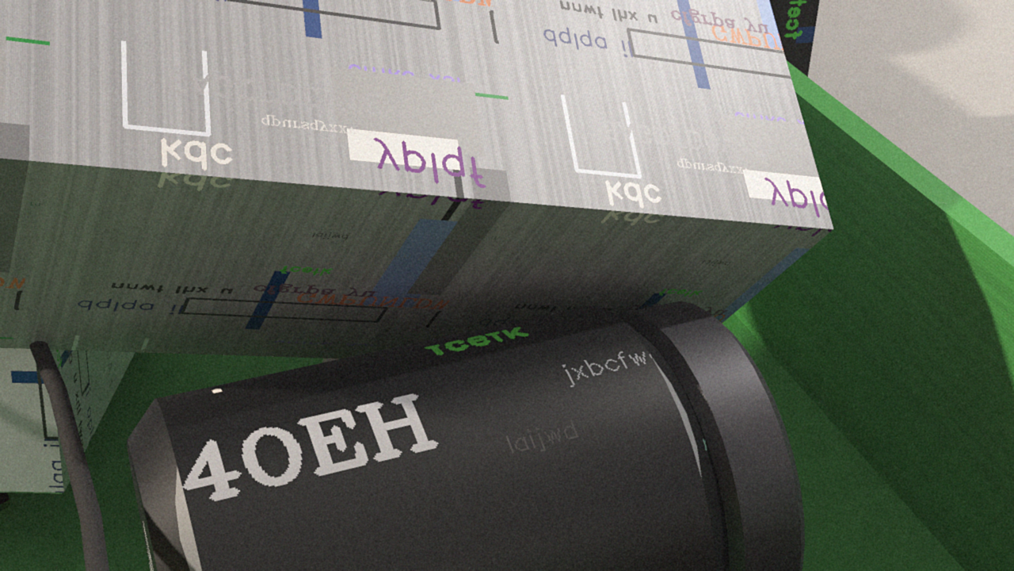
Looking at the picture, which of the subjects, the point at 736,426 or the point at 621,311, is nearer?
the point at 736,426

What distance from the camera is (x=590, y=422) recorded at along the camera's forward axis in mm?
221

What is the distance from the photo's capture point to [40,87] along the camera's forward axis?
0.200 metres

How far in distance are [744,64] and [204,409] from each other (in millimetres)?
123

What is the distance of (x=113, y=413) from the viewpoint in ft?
1.068

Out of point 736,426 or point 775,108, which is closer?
point 736,426

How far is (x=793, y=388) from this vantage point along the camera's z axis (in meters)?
0.337

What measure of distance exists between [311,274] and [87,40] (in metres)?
0.056

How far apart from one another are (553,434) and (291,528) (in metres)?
0.045

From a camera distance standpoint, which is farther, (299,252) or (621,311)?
(621,311)

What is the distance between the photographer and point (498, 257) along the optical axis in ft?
0.795

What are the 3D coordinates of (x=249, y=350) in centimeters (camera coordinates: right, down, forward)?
(-5.0, 1.3, 26.3)

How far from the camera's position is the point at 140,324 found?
0.808 ft

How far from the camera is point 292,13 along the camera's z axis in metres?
0.225

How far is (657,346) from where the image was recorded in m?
0.241

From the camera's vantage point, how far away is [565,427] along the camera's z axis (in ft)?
0.721

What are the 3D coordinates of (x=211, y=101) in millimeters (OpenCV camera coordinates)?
(-46, -29, 211)

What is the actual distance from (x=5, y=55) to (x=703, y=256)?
5.01 inches

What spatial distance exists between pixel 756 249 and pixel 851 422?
0.083 m

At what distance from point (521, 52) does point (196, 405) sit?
0.276 feet

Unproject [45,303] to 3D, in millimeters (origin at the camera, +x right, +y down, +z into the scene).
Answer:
(-80, 3, 234)
